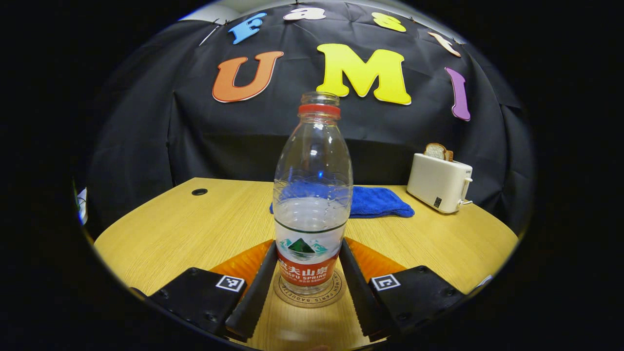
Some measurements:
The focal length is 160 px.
Tell me which of the point at (328, 110) and the point at (388, 98) is more distant from the lens.

point at (388, 98)

Tell me the distance between the point at (245, 144) and the point at (299, 225). Answer in millimetres. Number only.

452

the camera and the point at (419, 92) less than 200 millimetres apart?

no

From the camera's point of view, is the point at (289, 269) more than 200 millimetres away?

no

Judging from the image, how far is the point at (289, 269) from the point at (328, 110) (millimetres)? Number only.

139

So how far away from us is the point at (245, 144) in this picture (millimetres)? Number only.

463

